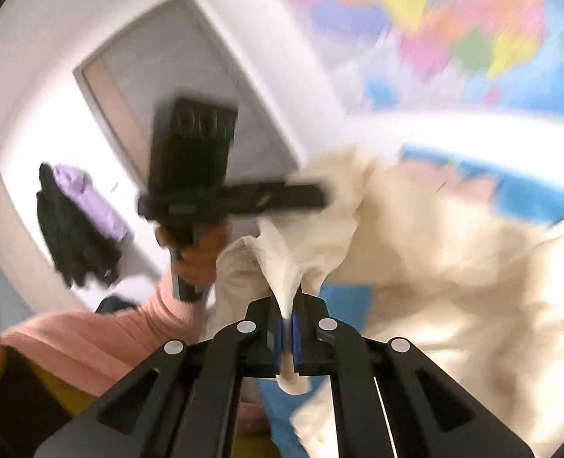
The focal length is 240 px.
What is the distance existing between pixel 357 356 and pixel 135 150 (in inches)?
56.93

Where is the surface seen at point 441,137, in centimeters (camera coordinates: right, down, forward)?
(34.2, -19.3, 39.3)

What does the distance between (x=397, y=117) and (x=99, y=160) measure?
1.51 meters

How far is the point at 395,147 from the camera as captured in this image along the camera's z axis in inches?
22.87

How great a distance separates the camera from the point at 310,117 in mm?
939

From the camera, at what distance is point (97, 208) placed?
1.13 metres

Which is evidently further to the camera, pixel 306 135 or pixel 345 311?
pixel 306 135

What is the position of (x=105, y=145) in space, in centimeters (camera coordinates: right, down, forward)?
(-104.6, -48.4, 104.9)

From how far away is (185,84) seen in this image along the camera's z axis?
42.41 inches

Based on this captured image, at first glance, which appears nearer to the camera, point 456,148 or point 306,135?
point 456,148

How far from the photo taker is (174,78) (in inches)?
41.15

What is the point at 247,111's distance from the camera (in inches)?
45.25

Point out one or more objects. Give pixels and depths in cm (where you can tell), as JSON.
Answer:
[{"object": "cream shirt", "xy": [435, 264]}, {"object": "door", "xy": [162, 54], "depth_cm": 95.9}]

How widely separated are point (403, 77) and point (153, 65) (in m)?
1.32

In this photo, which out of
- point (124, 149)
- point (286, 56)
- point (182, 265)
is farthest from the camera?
point (124, 149)

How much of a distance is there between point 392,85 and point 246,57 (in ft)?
3.12

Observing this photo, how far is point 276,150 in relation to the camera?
127.1 cm

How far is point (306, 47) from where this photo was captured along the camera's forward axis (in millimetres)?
573
